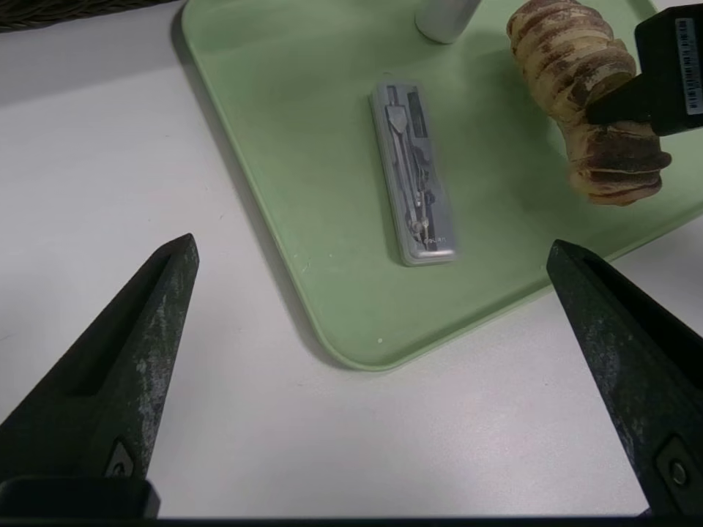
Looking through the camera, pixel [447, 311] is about 28.6 centimeters away.
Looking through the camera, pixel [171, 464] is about 22.8 centimeters away.
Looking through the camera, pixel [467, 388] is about 27.8 centimeters away.
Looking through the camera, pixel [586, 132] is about 28.4 centimeters away.
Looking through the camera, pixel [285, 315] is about 26.3 centimeters away.
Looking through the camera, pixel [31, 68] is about 26.7 centimeters away.
